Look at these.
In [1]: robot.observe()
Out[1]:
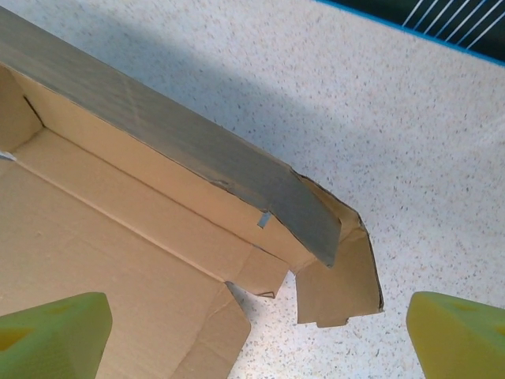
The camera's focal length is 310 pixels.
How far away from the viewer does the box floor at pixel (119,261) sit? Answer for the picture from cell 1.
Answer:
Approx. 321 mm
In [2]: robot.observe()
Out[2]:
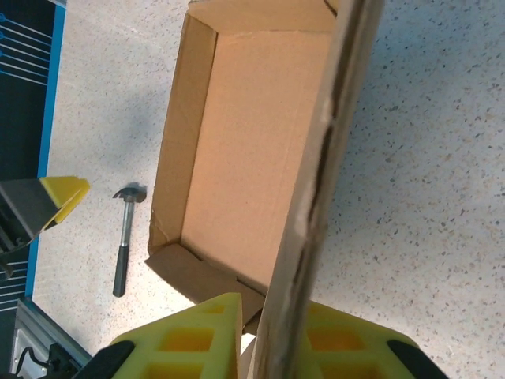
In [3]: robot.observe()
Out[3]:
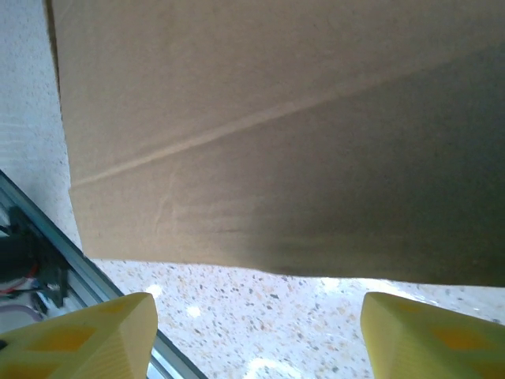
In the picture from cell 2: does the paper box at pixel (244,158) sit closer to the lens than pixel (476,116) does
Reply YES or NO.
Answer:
NO
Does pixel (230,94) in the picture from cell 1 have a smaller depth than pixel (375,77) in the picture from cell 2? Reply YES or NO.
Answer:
NO
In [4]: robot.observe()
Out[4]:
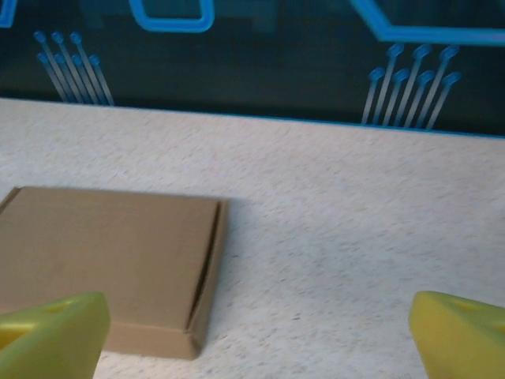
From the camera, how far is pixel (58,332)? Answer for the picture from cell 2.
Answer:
Approx. 605 mm
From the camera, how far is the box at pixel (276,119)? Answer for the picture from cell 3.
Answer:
Approx. 161 mm
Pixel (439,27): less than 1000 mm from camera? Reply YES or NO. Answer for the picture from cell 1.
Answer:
YES
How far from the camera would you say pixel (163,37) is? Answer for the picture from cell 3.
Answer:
Approx. 206 mm
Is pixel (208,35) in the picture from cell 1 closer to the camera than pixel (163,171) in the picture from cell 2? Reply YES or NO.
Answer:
NO
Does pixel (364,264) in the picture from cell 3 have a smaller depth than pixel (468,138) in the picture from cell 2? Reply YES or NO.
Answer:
YES
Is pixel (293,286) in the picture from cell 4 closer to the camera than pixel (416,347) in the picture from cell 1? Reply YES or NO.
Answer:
NO
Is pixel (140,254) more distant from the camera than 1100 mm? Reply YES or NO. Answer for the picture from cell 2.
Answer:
NO
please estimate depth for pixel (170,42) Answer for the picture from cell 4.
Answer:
Approx. 516 mm
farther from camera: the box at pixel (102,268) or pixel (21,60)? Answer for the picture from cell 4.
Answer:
Pixel (21,60)
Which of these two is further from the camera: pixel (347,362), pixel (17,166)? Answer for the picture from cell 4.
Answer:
Pixel (17,166)
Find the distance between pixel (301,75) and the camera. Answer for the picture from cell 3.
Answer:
Approx. 150 mm
